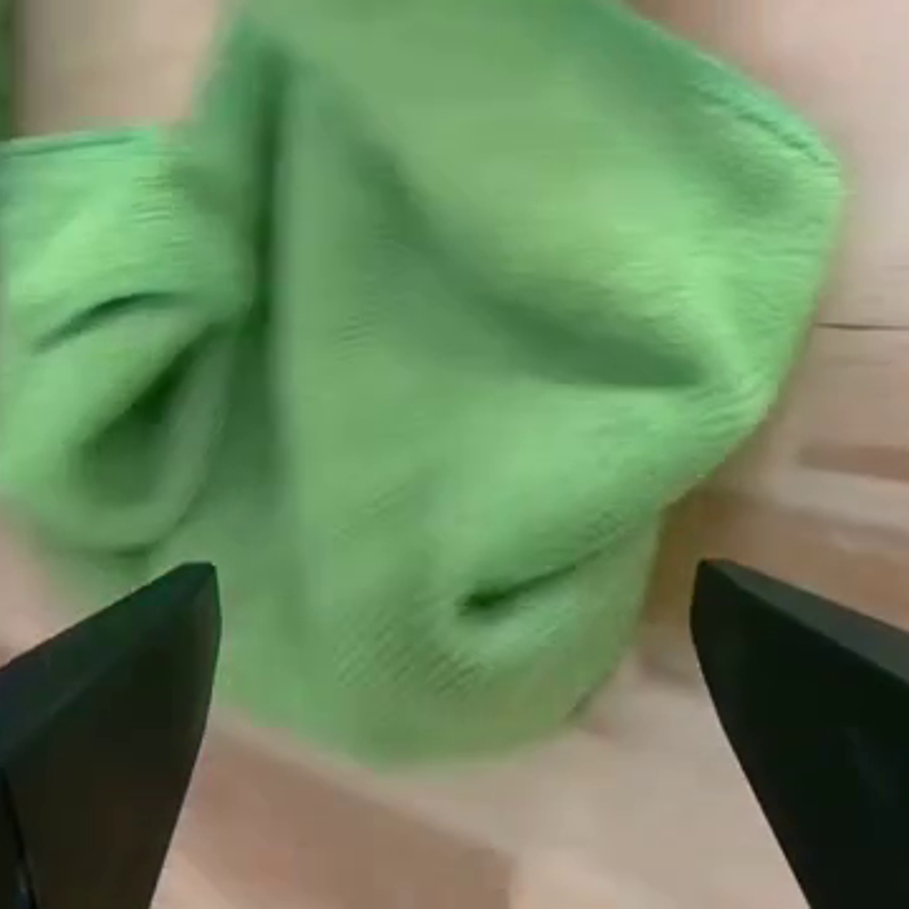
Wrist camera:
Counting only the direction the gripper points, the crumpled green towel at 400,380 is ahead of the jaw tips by 1.5 inches.
